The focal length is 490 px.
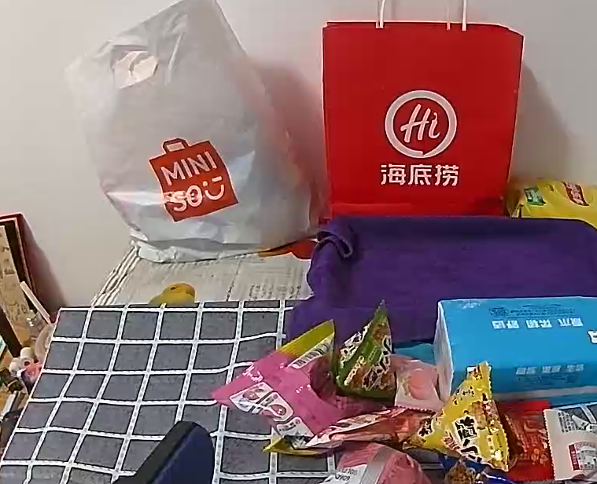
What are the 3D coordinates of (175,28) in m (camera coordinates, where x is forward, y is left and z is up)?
(0.442, 0.133, 0.211)

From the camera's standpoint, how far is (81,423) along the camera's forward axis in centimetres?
37.2

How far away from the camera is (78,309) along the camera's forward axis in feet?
1.61

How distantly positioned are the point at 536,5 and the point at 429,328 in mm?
465

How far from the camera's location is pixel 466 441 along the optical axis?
27.7 cm

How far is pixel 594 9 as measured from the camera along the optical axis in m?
0.53

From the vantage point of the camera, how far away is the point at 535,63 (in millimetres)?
581

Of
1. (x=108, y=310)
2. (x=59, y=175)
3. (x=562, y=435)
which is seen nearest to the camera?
(x=562, y=435)

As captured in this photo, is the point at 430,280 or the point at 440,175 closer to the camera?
the point at 430,280

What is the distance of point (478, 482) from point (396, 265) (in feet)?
1.03

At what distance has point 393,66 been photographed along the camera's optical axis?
513 mm

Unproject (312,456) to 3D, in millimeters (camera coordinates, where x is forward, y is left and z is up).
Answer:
(330, -5, -156)

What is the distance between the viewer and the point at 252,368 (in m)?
0.34

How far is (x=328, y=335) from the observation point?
0.35 meters

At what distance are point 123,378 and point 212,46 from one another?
338 mm

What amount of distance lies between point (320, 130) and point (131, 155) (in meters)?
0.26

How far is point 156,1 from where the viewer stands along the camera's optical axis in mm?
593

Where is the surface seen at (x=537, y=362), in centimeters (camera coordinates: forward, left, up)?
(31.5, -17.3, -8.8)

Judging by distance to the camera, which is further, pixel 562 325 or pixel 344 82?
pixel 344 82

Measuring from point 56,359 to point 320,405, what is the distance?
0.992ft

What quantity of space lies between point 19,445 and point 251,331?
25.3cm

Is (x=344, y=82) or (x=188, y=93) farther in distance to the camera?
(x=344, y=82)

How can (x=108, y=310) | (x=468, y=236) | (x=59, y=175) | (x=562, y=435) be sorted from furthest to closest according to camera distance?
(x=59, y=175)
(x=468, y=236)
(x=108, y=310)
(x=562, y=435)
